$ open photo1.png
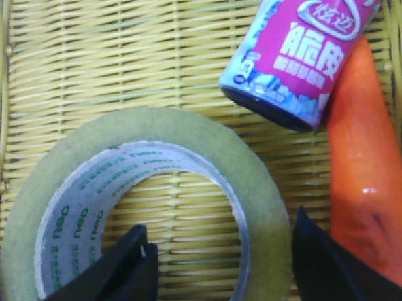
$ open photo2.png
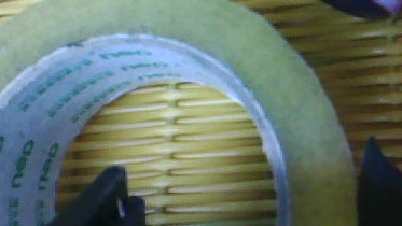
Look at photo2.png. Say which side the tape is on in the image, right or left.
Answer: Left
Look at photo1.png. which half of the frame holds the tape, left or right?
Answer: Left
